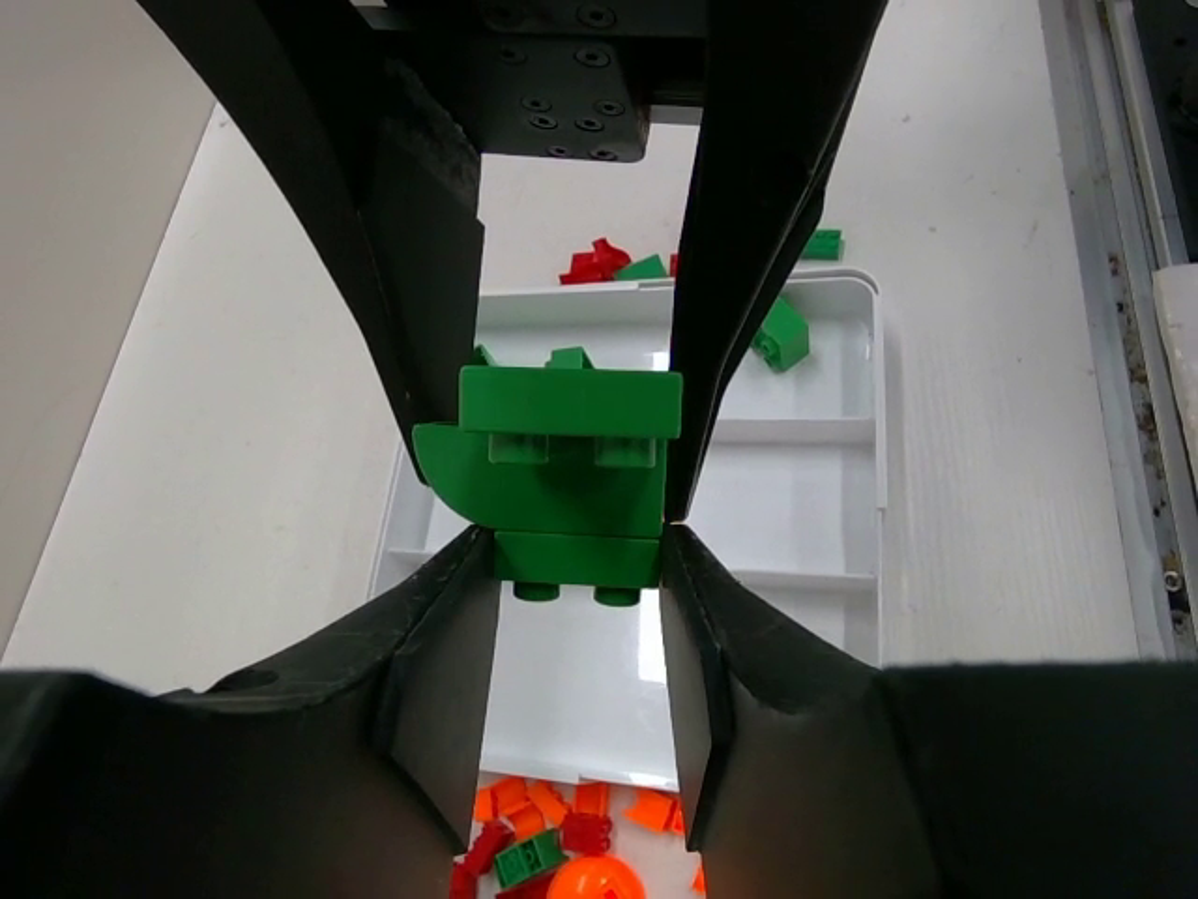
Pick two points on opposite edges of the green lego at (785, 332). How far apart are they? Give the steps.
Real size: about 3.0 cm
Edge pixels: (763, 354), (804, 316)
Size in pixels = sqrt((804 - 763)^2 + (354 - 316)^2) = 56 px
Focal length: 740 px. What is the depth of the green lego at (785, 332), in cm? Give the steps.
Distance from the camera = focal length * real size / size in pixels = 740 * 3.0 / 56 = 39.6 cm
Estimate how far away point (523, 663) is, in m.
0.400
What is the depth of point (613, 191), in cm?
51.2
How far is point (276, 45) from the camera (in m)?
0.100
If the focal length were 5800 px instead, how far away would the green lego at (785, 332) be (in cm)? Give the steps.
Distance from the camera = focal length * real size / size in pixels = 5800 * 3.0 / 56 = 310.7 cm
